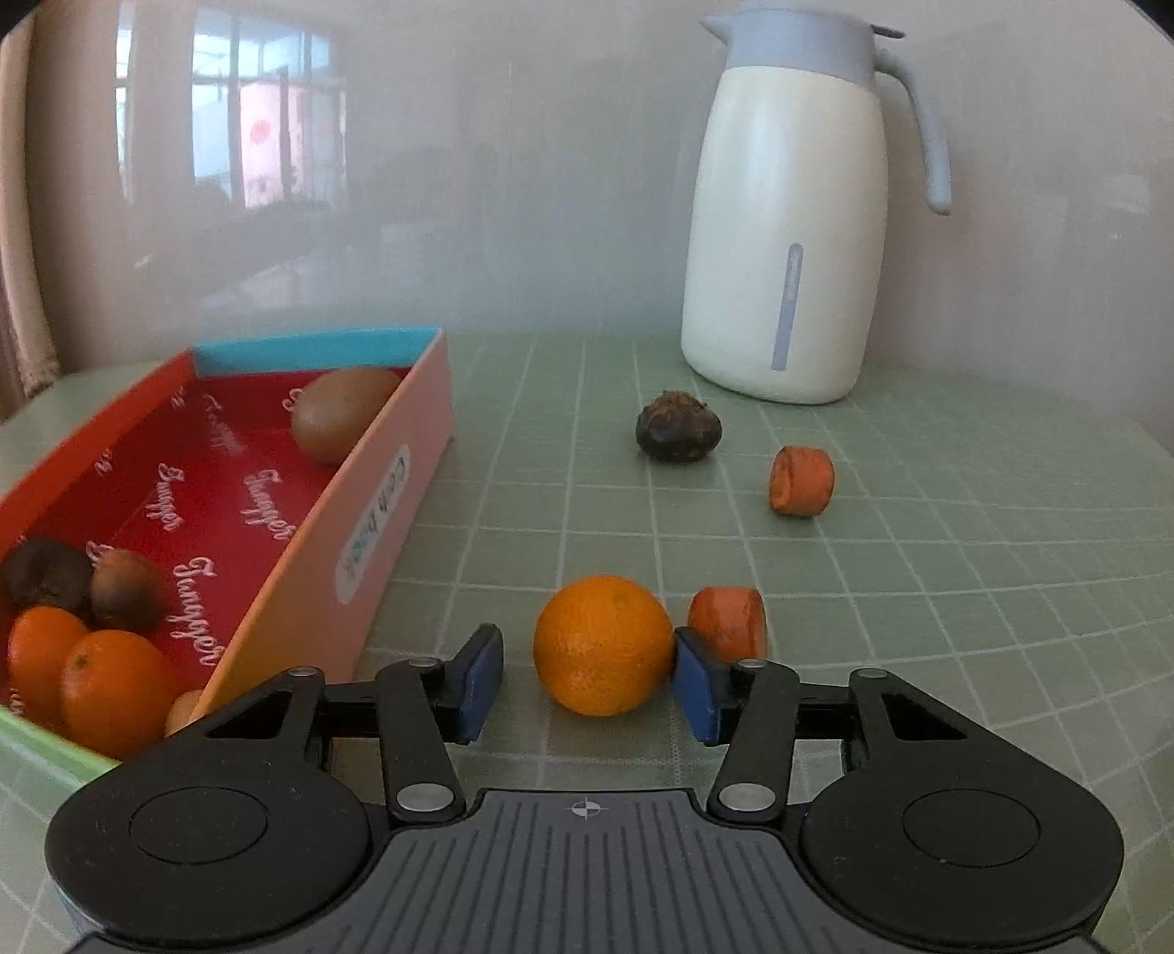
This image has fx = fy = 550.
Question: Does the dark fruit located at (679, 428) surpass 2 centimetres in width? Return JSON.
Answer: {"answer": true}

Question: At what distance from the camera does the dark fruit located at (679, 428) appear? (in centimetres) Roughly is fine. Return JSON.
Answer: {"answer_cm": 26}

